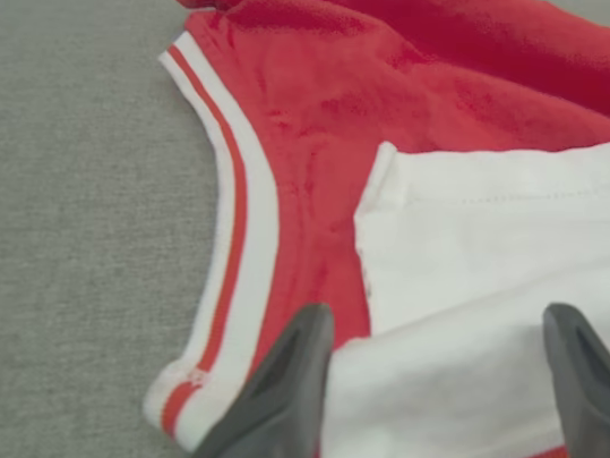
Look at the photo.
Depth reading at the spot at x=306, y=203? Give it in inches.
6.3
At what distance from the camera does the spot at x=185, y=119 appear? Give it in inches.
8.1
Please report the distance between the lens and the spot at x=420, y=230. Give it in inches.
5.8
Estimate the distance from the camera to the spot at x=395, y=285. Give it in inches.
5.3
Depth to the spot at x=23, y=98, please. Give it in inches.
8.7
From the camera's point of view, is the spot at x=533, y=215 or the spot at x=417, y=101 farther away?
spot at x=417, y=101
